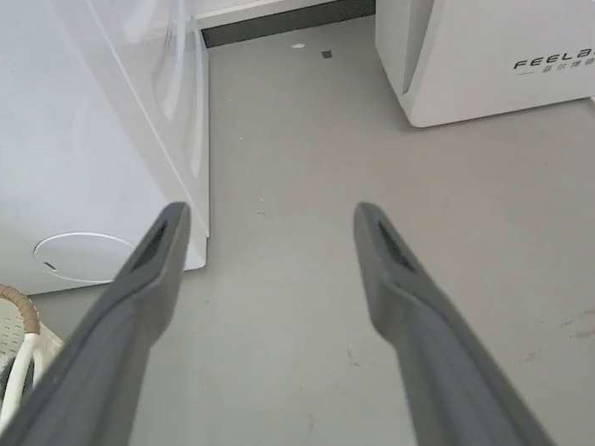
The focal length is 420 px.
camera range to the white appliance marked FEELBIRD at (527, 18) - 17.7 inches
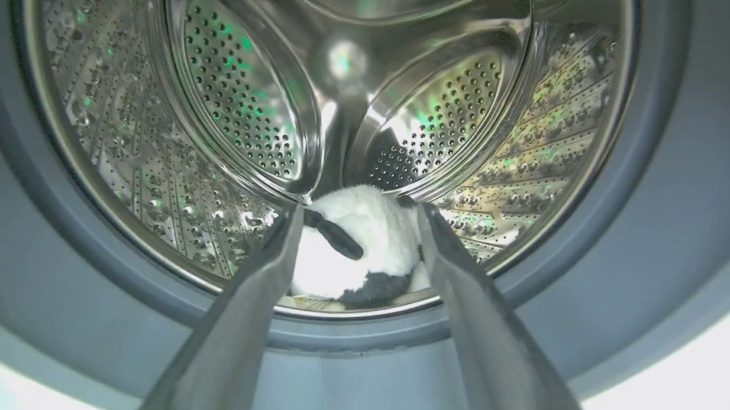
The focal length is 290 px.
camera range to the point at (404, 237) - 10.1 inches
